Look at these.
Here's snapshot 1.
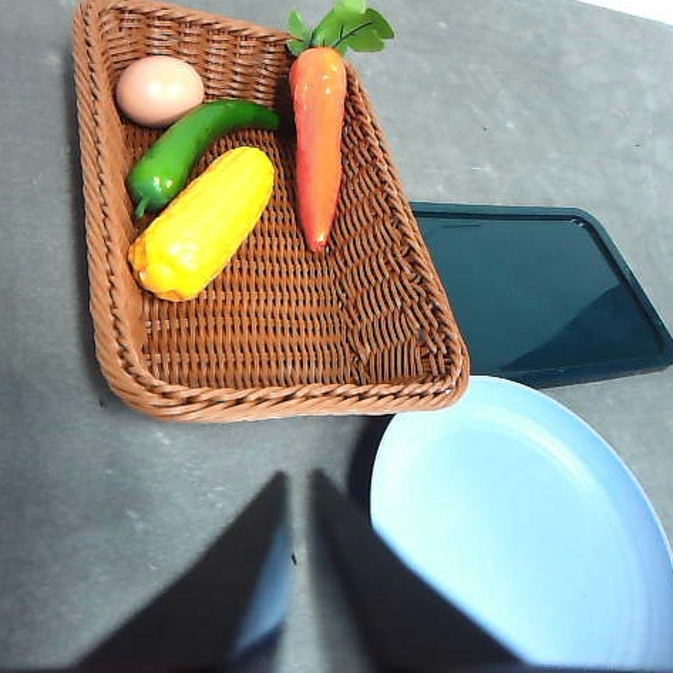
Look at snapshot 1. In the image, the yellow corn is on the left.
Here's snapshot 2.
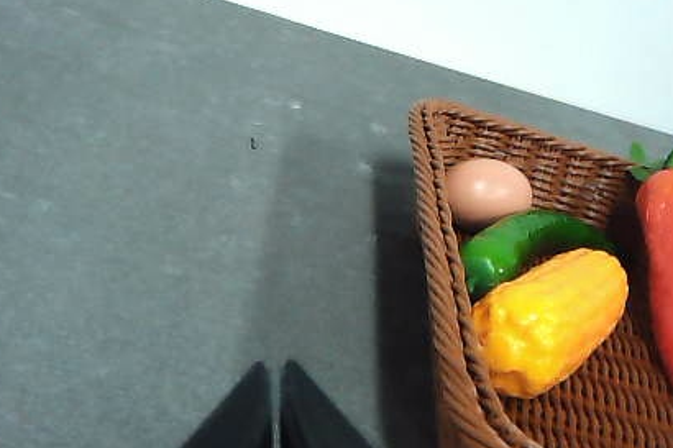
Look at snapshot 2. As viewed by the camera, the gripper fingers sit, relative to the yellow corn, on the left.
